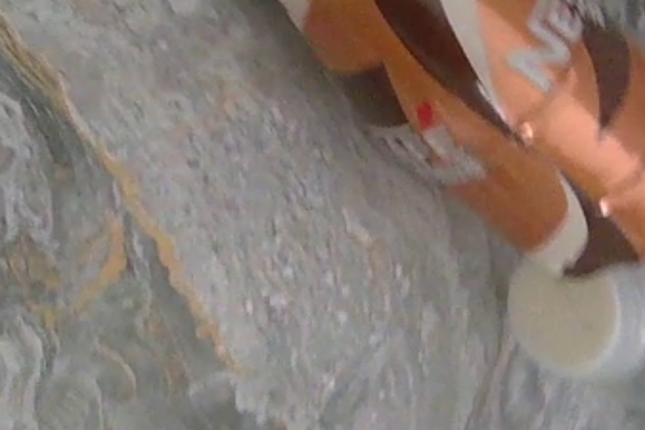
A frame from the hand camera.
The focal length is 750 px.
Q1. What's the lateral misalignment of the white cap near (567, 320) relative to the jaws in millimeters? Reply in plain English.
A1. 76 millimeters to the right, roughly.

Q2. How far away does the white cap near (567, 320) sit from the point where this was shot in millimeters? Reply in plain English.
A2. Close to 211 millimeters.

